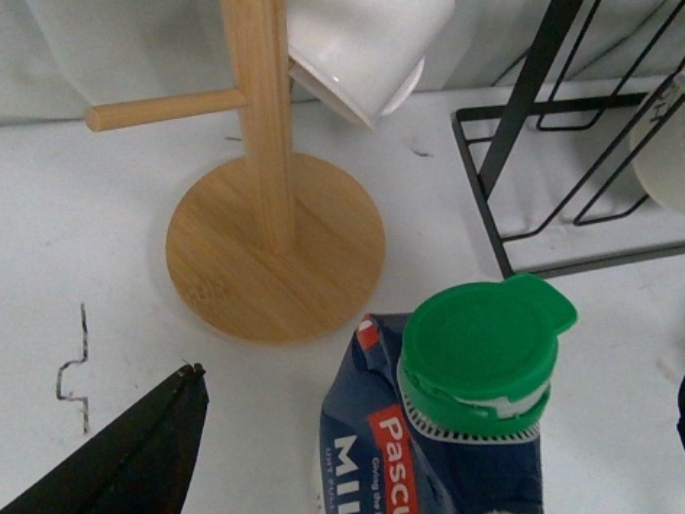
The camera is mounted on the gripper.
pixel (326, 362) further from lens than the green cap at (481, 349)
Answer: yep
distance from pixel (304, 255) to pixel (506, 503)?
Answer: The distance is about 24.3 centimetres.
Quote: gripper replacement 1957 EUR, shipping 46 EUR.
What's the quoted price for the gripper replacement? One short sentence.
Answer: The gripper replacement is quoted at 1957 EUR.
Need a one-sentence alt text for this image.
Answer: A wrist-camera view of a blue Pascual milk bottle beside a wooden mug stand and a black wire rack on a white surface.
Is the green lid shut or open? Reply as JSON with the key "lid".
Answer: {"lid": "shut"}
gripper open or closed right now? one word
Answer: Open
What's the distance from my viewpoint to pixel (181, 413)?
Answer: I'd say 9.1 centimetres.
